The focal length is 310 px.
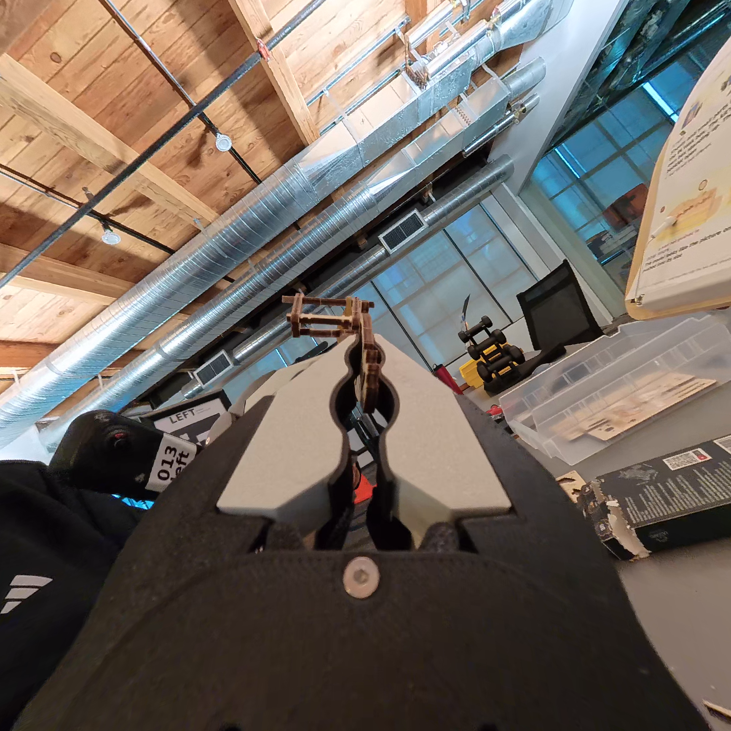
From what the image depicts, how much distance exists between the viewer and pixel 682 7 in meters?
3.417

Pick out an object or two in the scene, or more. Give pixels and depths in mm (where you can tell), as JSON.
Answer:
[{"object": "box", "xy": [672, 502], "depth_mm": 262}, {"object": "clear plastic tray", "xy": [593, 395]}]

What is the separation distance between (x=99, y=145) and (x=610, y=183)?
238.84 inches

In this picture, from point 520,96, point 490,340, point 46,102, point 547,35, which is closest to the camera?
point 490,340

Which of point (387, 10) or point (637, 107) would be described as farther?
point (637, 107)

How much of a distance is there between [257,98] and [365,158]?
3.211 ft

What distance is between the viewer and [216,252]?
2856 mm

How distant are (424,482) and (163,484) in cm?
21.5

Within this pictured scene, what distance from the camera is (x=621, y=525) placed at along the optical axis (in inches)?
10.96

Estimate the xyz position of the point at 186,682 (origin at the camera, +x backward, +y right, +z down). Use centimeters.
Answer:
(-3.9, -2.3, 4.0)

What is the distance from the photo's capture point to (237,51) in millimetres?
2136

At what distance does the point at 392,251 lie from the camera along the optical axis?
4.628 metres

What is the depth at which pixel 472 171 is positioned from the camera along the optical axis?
16.149ft

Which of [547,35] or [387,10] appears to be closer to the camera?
[387,10]

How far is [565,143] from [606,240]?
5.810 feet

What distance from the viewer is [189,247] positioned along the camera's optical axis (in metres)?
2.827

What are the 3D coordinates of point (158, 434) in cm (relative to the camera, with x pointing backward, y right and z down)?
(-21.6, -14.6, 4.9)

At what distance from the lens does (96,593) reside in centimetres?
29.1
